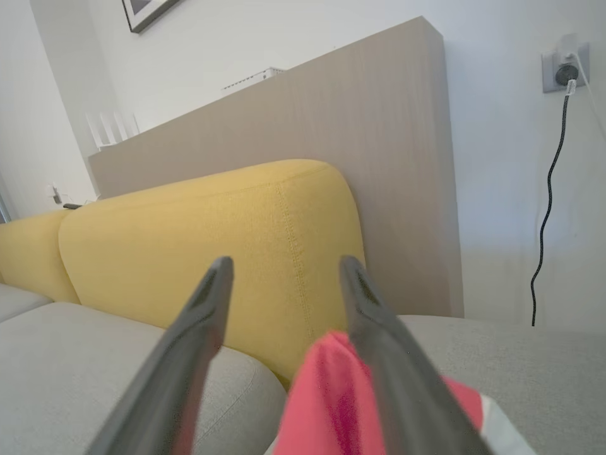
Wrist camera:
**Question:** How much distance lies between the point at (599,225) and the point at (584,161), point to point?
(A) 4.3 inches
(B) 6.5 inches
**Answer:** B

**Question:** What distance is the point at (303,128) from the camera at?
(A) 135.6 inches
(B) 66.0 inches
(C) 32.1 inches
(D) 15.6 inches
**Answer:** C

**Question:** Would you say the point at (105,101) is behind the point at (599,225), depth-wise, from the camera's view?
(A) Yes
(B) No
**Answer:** A

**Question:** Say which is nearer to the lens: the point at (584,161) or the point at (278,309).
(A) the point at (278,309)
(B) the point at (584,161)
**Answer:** A

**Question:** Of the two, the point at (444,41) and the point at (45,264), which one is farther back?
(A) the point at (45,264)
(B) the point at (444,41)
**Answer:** A

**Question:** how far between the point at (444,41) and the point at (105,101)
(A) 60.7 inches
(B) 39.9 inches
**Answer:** A

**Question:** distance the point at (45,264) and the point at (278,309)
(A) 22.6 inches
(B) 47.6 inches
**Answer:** B

